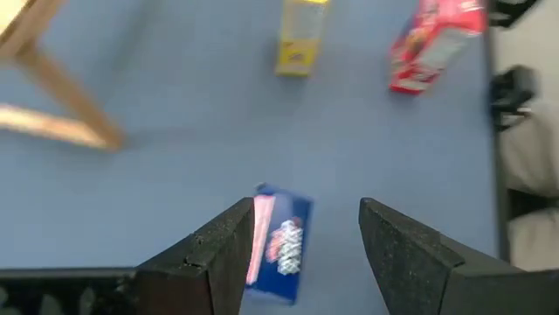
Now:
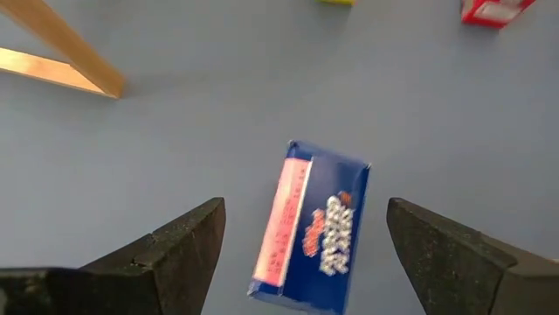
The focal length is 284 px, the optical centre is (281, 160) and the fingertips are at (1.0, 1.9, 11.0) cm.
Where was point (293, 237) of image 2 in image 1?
[261, 249]
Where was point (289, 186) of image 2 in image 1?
[259, 215]
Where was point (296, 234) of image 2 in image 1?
[263, 247]
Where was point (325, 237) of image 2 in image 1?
[281, 248]
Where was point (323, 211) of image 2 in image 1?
[281, 230]
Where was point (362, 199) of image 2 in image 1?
[306, 222]
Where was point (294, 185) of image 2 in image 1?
[262, 214]
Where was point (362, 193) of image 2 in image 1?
[306, 218]
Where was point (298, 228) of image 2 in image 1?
[264, 243]
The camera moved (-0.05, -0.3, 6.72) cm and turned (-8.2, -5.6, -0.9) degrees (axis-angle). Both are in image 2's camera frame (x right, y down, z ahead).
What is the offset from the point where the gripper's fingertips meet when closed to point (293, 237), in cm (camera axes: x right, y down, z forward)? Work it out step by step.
Match in image 1: (261, 249)
Lens distortion: small
Without the rotation = (261, 249) rotated by (8.2, 5.6, 0.9) degrees = (288, 206)
Parallax in y = 206 - 237 = -31 px
Pixels from centre = 206 - 160 = 46 px
Depth = (focal length * move down - pixels from centre * move ahead) / parallax = (284 * (-0.3) - 46 * 6.72) / (-31) = (-85.2 - 309.12) / (-31) = -394.32 / (-31) = 12.7 cm
Right of the camera = (x - centre x) * depth / focal length = (293 - 281) * 12.7 / 284 = 0.5 cm
Down from the camera = (y - centre y) * depth / focal length = (237 - 160) * 12.7 / 284 = 3.4 cm
Offset = (right, down, depth) - fingertips = (0.5, 3.4, 12.7) - (1.0, 1.9, 11.0) = (-0.5, 1.5, 1.7) cm
Between the fingers? no
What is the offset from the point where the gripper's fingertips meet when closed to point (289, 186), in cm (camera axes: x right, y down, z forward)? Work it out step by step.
Match in image 1: (259, 215)
Lens distortion: small
Without the rotation = (259, 215) rotated by (8.2, 5.6, 0.9) degrees = (286, 173)
Parallax in y = 173 - 186 = -13 px
Pixels from centre = 173 - 160 = 13 px
Depth = (focal length * move down - pixels from centre * move ahead) / parallax = (284 * (-0.3) - 13 * 6.72) / (-13) = (-85.2 - 87.36) / (-13) = -172.56 / (-13) = 13.3 cm
Right of the camera = (x - centre x) * depth / focal length = (289 - 281) * 13.3 / 284 = 0.4 cm
Down from the camera = (y - centre y) * depth / focal length = (186 - 160) * 13.3 / 284 = 1.2 cm
Offset = (right, down, depth) - fingertips = (0.4, 1.2, 13.3) - (1.0, 1.9, 11.0) = (-0.6, -0.7, 2.3) cm
Between the fingers? no
